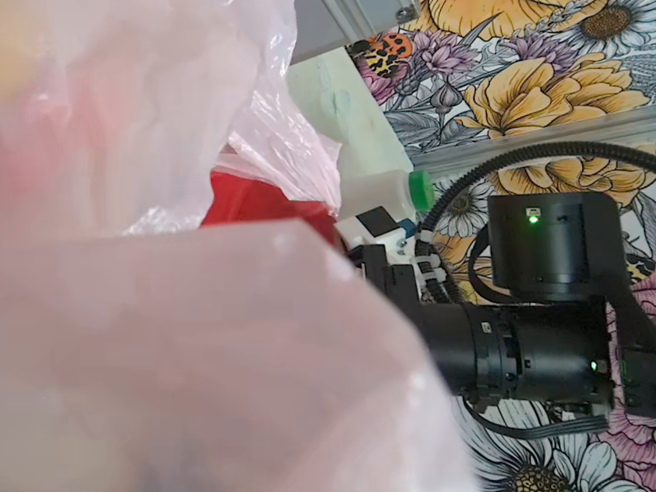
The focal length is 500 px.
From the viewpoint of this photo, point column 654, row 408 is 35.5 centimetres away.
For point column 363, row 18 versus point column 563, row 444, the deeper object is point column 563, row 444.
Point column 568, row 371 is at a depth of 35.9 centimetres.
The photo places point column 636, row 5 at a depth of 76.1 centimetres.
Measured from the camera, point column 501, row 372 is 35.0 centimetres away.
